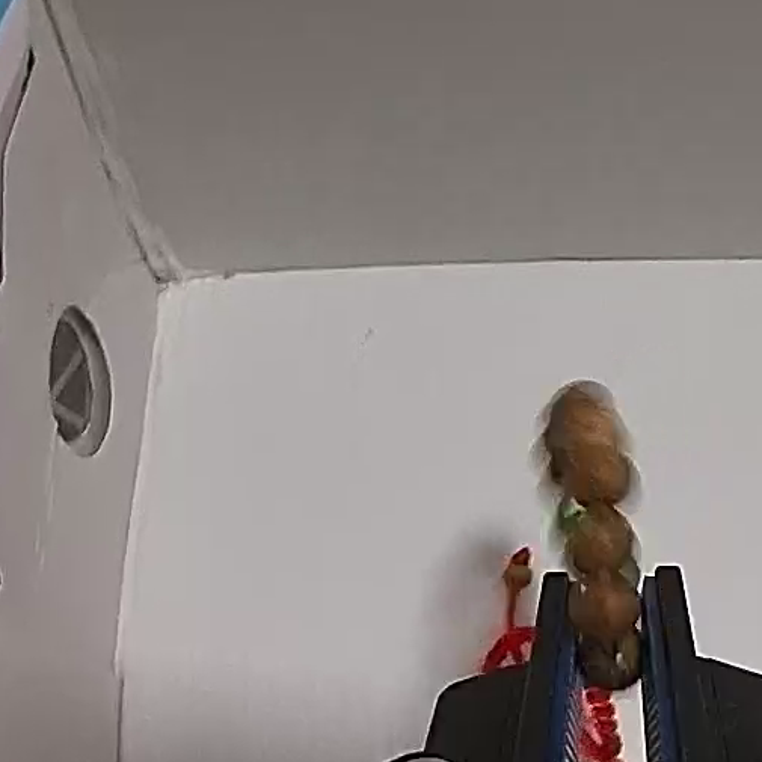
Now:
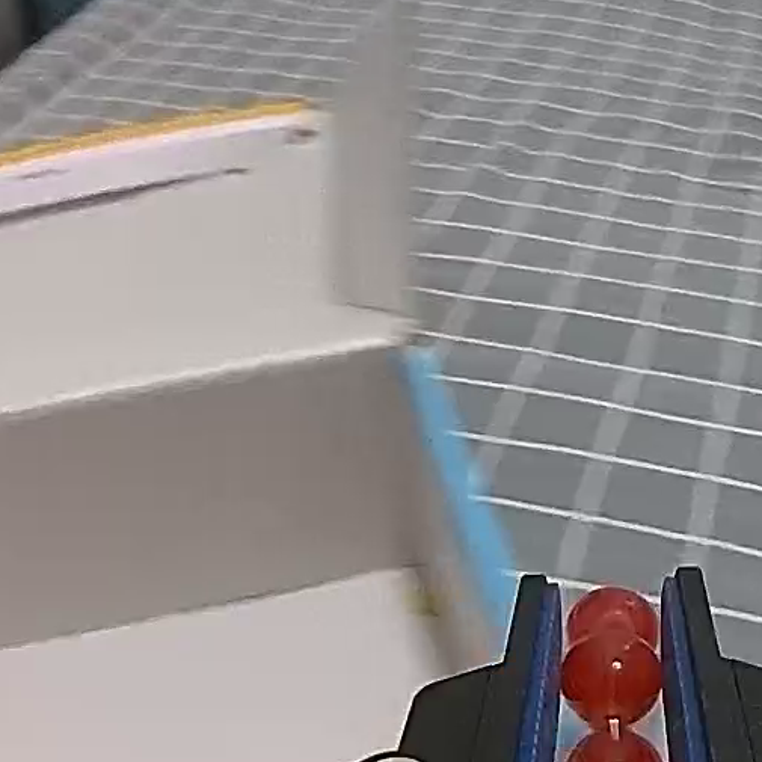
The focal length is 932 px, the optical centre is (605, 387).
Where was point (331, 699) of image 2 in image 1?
out of view
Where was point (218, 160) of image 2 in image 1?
out of view
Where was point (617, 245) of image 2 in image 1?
out of view
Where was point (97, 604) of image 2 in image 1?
out of view
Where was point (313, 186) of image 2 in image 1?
out of view
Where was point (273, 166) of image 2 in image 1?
out of view
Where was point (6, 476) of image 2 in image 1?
out of view
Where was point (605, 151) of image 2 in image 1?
out of view
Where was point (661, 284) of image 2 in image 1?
out of view
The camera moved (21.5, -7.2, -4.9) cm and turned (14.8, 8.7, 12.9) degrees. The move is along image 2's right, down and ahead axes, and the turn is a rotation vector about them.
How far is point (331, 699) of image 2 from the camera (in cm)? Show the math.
In image 1: out of view, so can't triangulate
Depth ≈ 32.6 cm
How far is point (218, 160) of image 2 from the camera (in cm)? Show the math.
In image 1: out of view, so can't triangulate
Depth ≈ 47.3 cm
